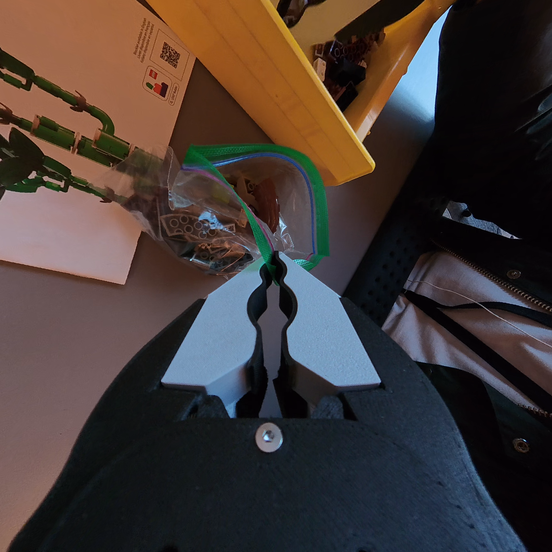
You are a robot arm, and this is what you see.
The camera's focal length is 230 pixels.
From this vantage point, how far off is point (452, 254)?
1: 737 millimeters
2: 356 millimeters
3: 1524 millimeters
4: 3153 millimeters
2
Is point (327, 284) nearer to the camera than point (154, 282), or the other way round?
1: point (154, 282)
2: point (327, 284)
1
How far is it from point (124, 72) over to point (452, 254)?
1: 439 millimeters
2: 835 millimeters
1
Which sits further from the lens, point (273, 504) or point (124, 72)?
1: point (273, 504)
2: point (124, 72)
2
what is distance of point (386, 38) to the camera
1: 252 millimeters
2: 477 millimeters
1
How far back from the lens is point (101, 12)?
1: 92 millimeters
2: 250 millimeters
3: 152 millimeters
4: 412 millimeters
3
